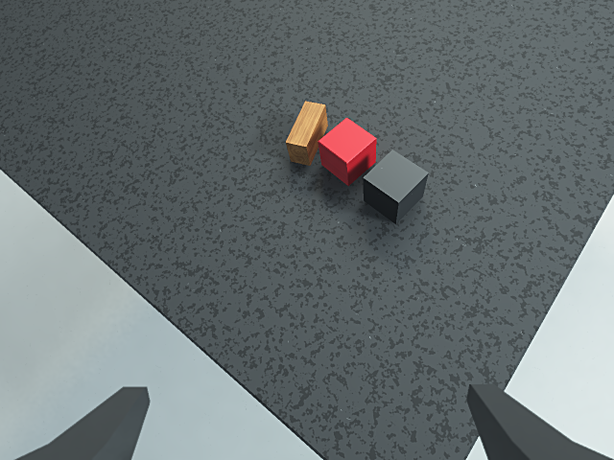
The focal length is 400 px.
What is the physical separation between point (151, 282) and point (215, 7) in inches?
15.35

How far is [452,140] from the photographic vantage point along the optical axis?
1.291 ft

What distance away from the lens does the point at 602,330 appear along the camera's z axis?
1.094m

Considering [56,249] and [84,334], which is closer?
[84,334]

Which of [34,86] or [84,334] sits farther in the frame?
[84,334]

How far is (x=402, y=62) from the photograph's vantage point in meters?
0.449

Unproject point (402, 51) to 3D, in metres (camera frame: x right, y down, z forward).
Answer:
(0.107, -0.201, 0.457)

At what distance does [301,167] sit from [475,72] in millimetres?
211

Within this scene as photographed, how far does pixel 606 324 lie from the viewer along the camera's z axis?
1099 mm

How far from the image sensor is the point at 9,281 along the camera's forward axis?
141.1cm

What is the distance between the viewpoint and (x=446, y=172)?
0.378 meters

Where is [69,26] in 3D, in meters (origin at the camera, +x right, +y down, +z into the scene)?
(-0.338, -0.290, 0.568)

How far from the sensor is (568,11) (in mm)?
450

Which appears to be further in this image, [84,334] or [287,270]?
[84,334]

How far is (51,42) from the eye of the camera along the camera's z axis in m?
0.556

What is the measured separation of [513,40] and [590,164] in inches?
6.65

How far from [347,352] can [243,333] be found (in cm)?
8.7
